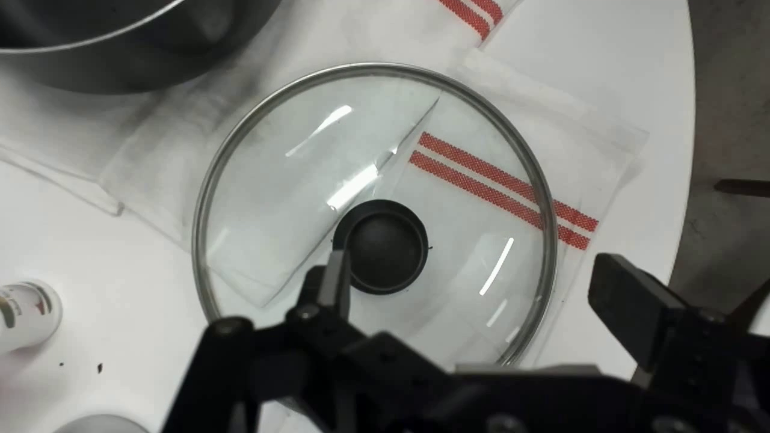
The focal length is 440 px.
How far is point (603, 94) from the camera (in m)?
0.323
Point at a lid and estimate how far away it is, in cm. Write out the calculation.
Position in the image: (375, 164)
Edge pixels: (207, 172), (555, 242)
Size in the image = √((555 − 207)² + (242 − 172)²) = 355 px
True size ≈ 24.7 cm
Distance = focal length × true size ÷ size in the image = 440 × 24.7 ÷ 355 = 30.6 cm
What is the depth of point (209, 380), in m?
0.090
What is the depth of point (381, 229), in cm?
28.0
